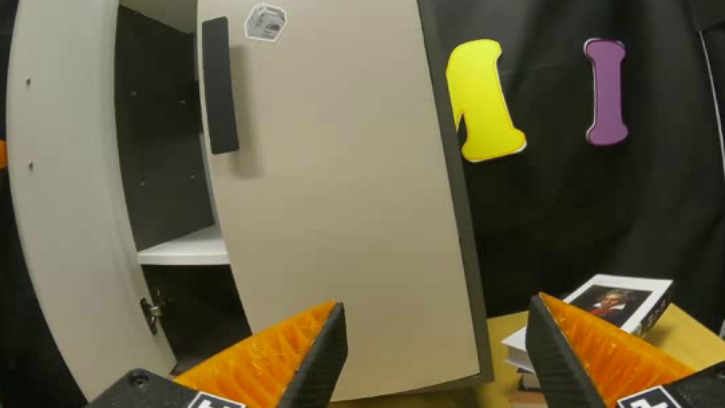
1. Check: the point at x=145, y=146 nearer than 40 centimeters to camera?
no
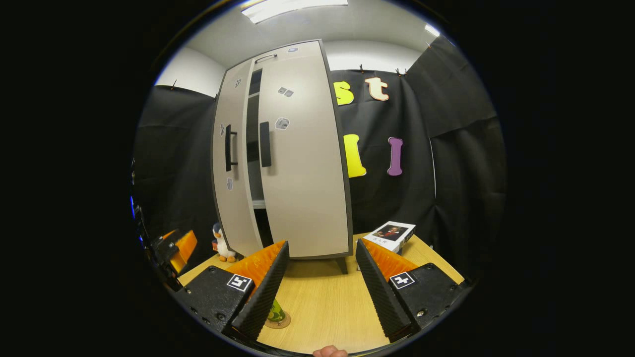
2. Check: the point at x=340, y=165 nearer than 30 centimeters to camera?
no
